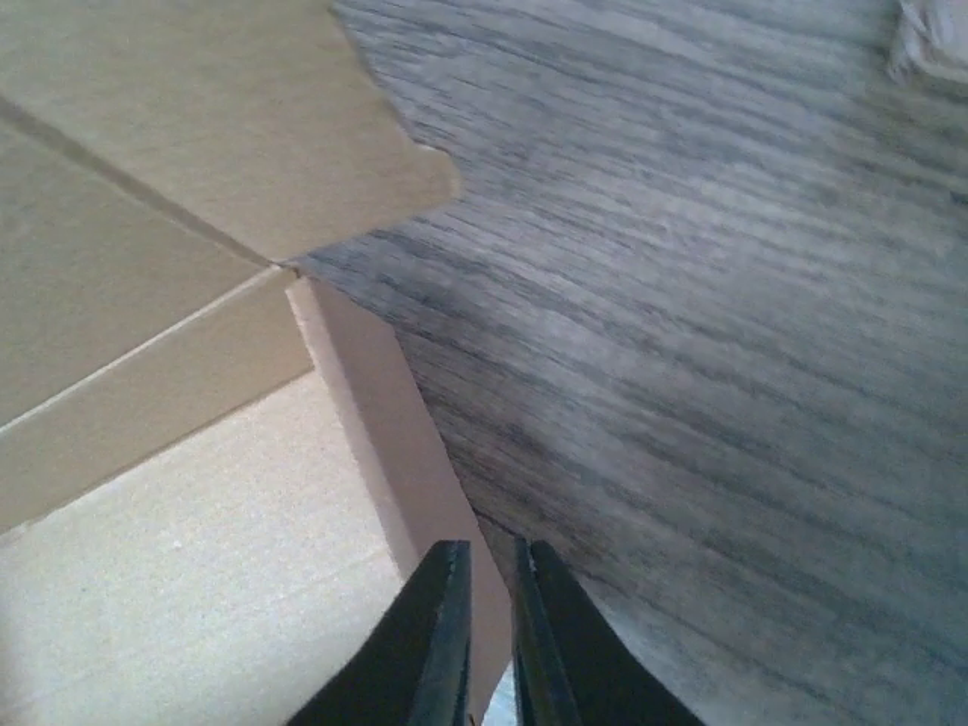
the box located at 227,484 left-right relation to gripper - Left
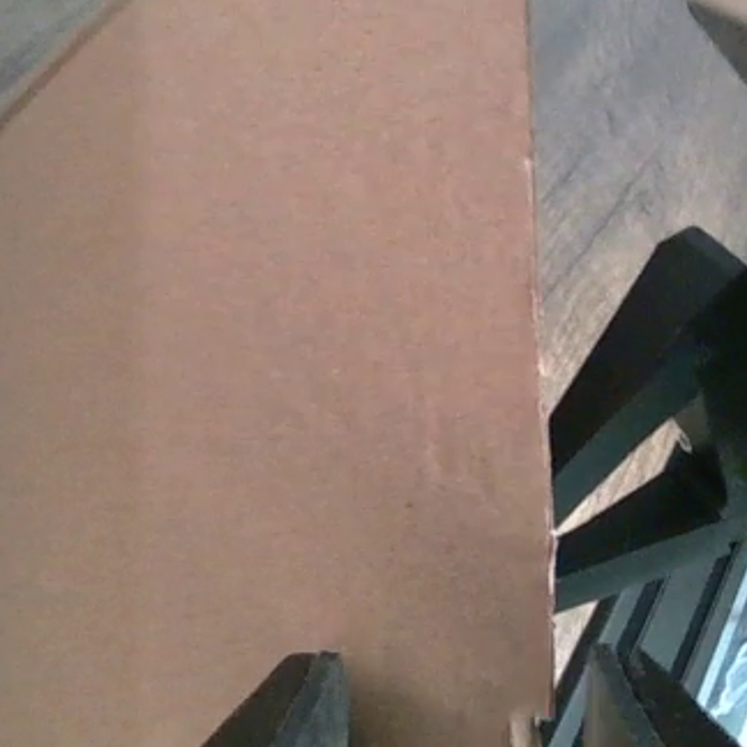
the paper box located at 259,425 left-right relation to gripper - Left
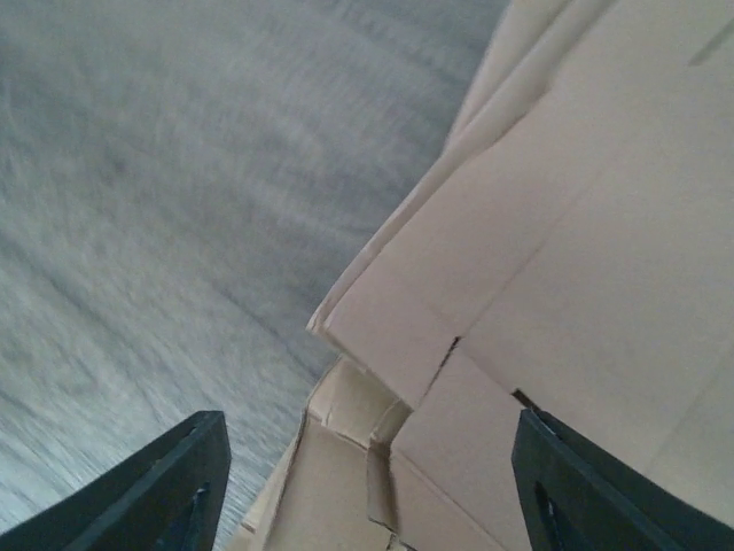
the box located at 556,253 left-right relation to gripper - Right
